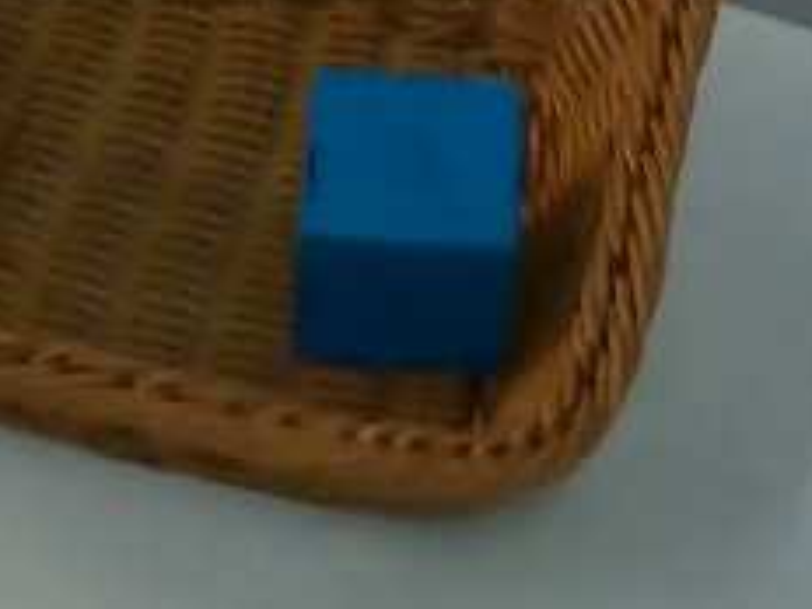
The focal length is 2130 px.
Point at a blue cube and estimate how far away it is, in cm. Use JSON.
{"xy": [407, 225], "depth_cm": 46.8}
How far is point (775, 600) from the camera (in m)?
0.490
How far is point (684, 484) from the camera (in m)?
0.507
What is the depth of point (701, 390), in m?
0.523
